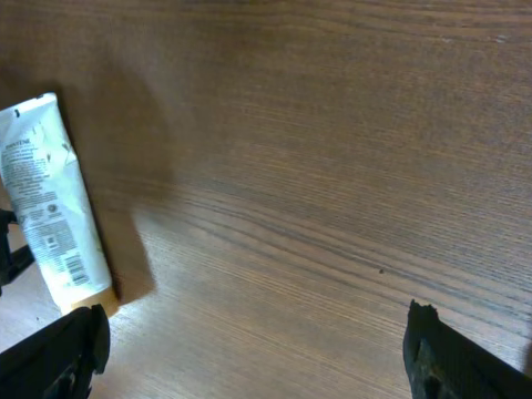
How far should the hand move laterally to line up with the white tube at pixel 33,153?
Left 19.0 centimetres.
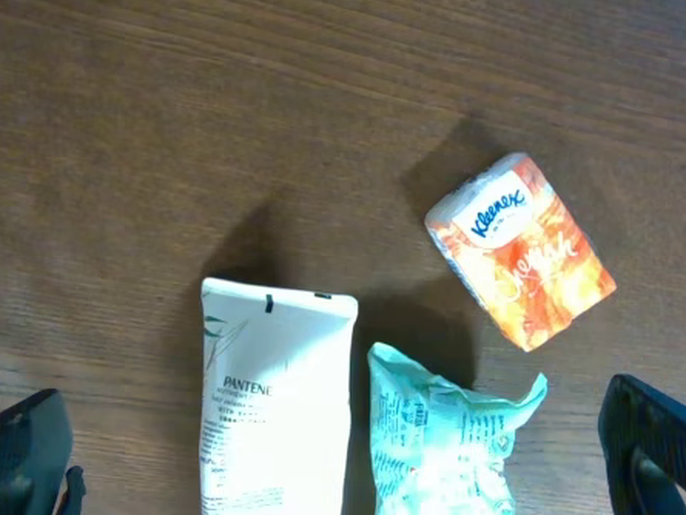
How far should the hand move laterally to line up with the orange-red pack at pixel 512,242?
Right 8.2 centimetres.
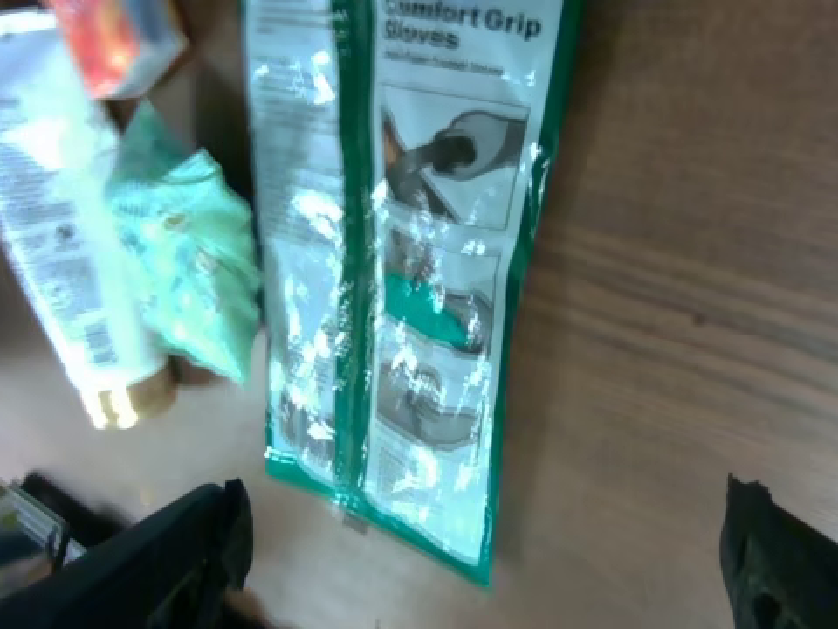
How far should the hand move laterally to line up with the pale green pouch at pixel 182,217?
Left 11.4 centimetres.
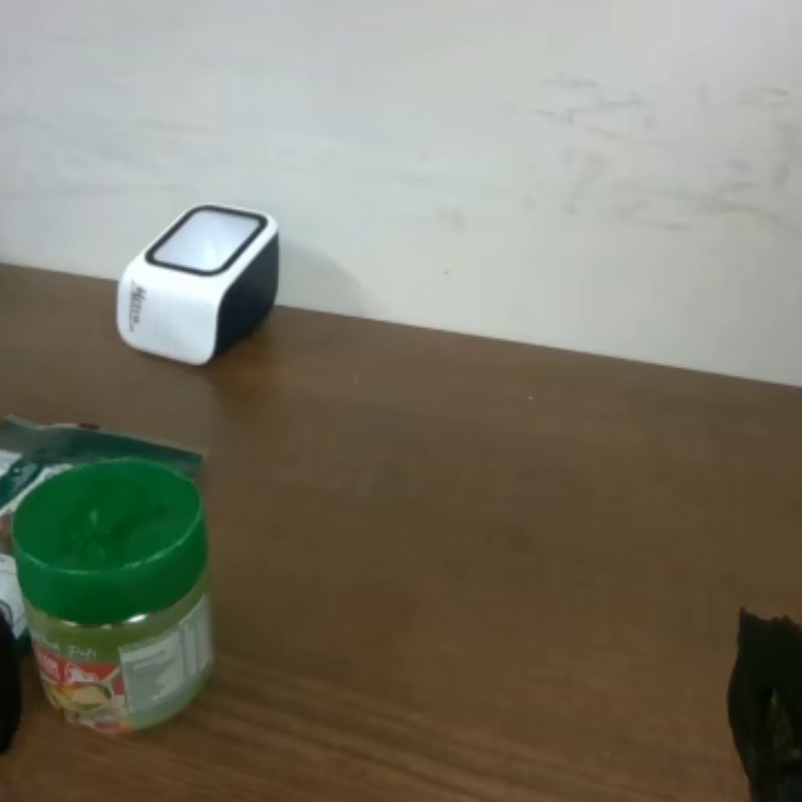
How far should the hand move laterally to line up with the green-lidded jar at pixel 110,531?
Left 8.5 centimetres.
